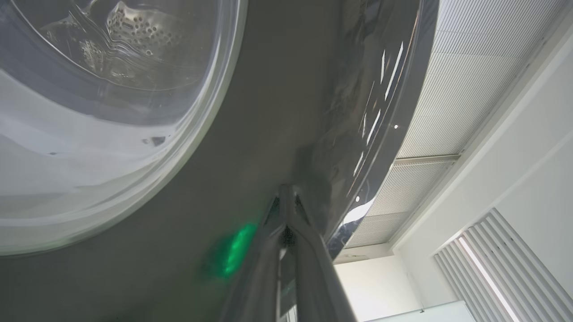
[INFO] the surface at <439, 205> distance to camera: 210.6cm.
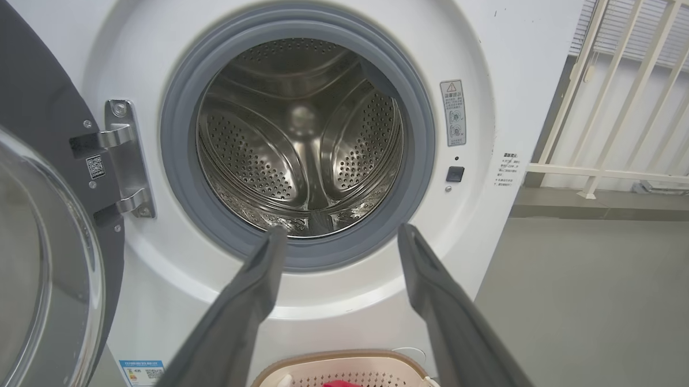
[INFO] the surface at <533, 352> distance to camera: 69.2cm.
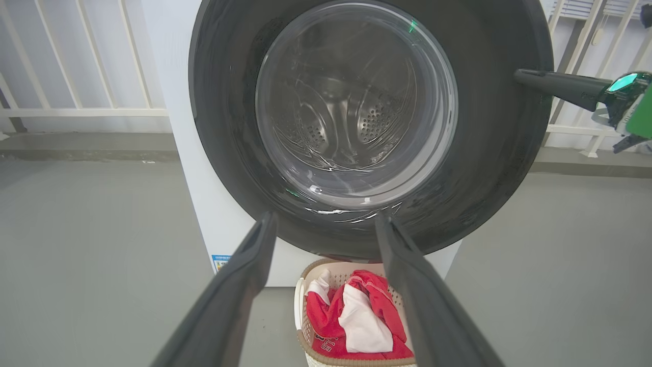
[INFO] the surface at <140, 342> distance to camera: 49.3cm.
